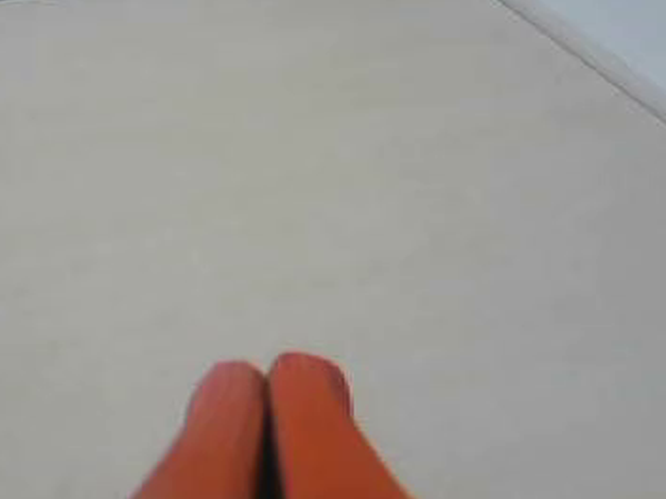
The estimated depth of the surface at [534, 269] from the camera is 41.1 centimetres.
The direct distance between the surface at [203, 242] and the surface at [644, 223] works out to 20.2 centimetres.
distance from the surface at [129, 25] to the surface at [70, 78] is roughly 7.6 centimetres
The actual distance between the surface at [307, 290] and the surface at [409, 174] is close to 10.0 centimetres.
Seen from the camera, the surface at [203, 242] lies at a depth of 42.3 centimetres.
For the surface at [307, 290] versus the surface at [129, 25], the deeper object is the surface at [129, 25].
